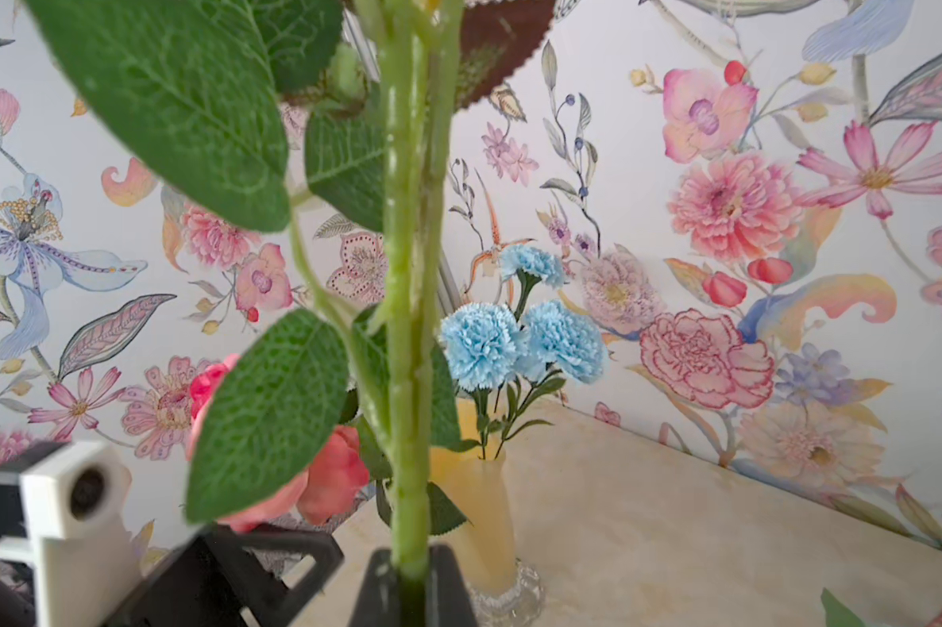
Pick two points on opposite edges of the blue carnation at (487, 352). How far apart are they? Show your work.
Real size: about 6.5 cm
Edges: (471, 303), (498, 386)
Apparent size = sqrt((498 - 471)^2 + (386 - 303)^2) = 87 px
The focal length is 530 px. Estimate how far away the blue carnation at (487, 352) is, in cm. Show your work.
Depth = focal length * real size / apparent size = 530 * 6.5 / 87 = 39.6 cm
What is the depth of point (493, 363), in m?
0.399
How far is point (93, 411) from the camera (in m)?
0.705
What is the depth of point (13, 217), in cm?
63.9
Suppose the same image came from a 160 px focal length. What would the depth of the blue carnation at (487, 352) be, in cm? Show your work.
Depth = focal length * real size / apparent size = 160 * 6.5 / 87 = 12.0 cm
